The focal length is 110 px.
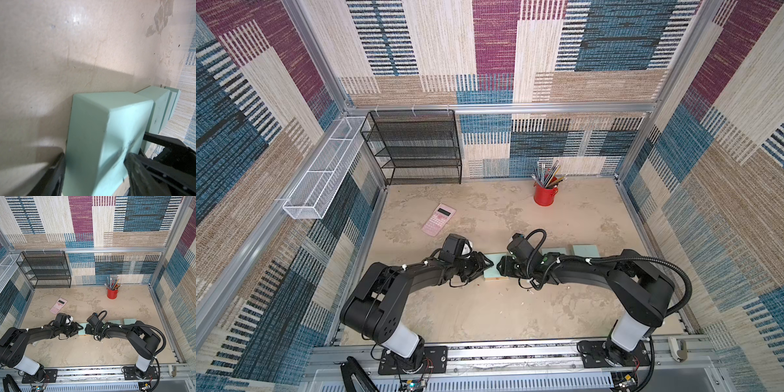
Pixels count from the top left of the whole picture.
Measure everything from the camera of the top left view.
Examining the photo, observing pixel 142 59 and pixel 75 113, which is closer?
pixel 75 113

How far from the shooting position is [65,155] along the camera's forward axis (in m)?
0.093

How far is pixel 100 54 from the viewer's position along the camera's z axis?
0.308 feet

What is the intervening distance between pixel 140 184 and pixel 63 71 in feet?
0.283

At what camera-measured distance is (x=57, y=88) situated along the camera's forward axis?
0.073 metres

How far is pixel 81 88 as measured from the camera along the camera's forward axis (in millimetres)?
88

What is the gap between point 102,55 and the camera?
3.75 inches

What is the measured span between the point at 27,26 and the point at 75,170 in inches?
3.65

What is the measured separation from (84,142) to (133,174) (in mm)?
45

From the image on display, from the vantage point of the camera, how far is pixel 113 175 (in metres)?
0.096

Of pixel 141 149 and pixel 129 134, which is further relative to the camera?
pixel 141 149

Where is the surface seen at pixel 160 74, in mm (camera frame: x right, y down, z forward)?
(147, -53, 257)

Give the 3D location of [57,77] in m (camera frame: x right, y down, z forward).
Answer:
(-0.026, -0.013, 0.071)

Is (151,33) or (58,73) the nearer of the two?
(58,73)

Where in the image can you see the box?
[98,129]

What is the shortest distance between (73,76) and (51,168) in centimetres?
6.0

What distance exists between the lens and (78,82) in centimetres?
8.4

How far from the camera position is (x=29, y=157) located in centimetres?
7.3
